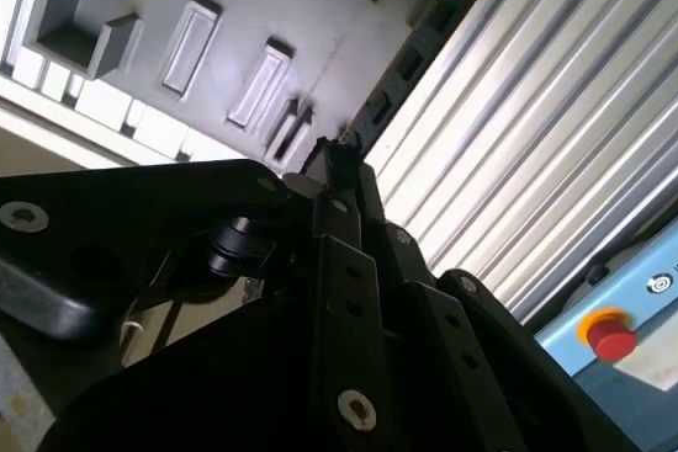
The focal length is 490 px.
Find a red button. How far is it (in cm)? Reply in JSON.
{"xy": [610, 339], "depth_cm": 32.7}
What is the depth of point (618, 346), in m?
0.329
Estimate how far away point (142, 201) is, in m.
0.086
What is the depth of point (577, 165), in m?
0.332
